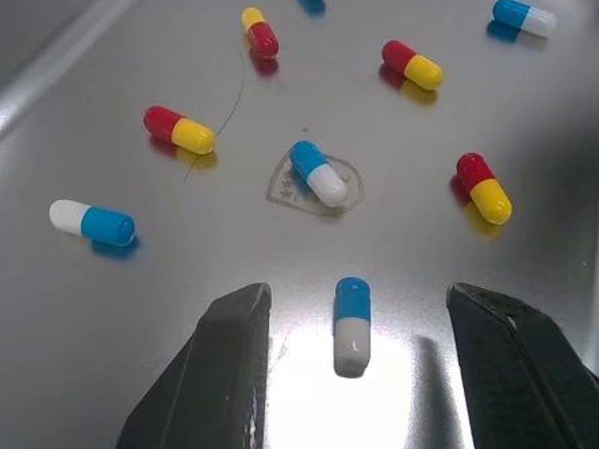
Can you tell me whether point column 399, row 100 or the blue-white capsule @ column 352, row 322 is closer to the camera?
Answer: The blue-white capsule @ column 352, row 322
More than 8.1cm between the camera and the red-yellow capsule @ column 484, row 188?
Answer: Yes
Tell me how far it is between the blue-white capsule @ column 352, row 322 and the red-yellow capsule @ column 484, row 188.
Answer: ~4.8cm
Check whether point column 565, row 376 lies at a greater depth than point column 373, row 118.
Answer: No
Where along the depth axis is point column 384, row 392, counting from the camera?
Answer: ~10.6cm
